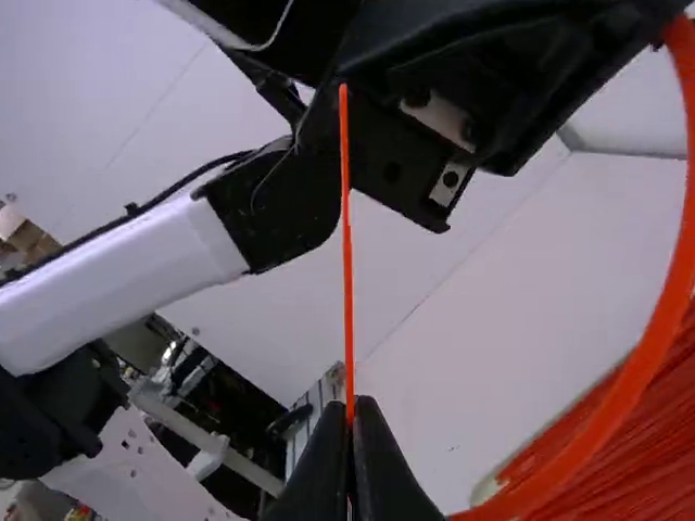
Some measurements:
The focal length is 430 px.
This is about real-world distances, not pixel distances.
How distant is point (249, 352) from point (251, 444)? About 51 in, straight-line.
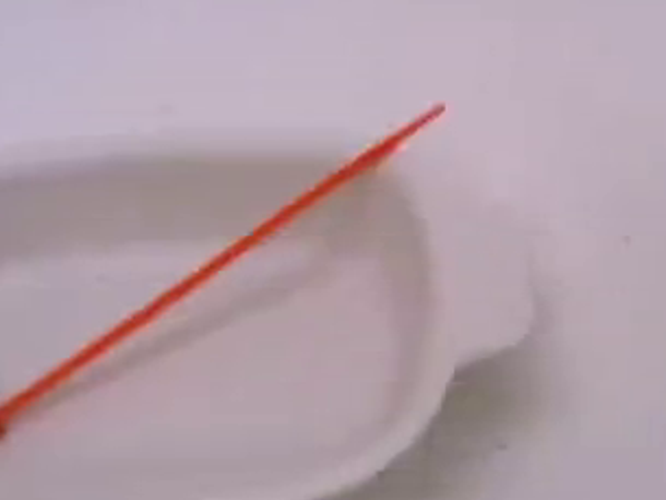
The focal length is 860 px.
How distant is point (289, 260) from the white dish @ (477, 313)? About 4 in, straight-line.
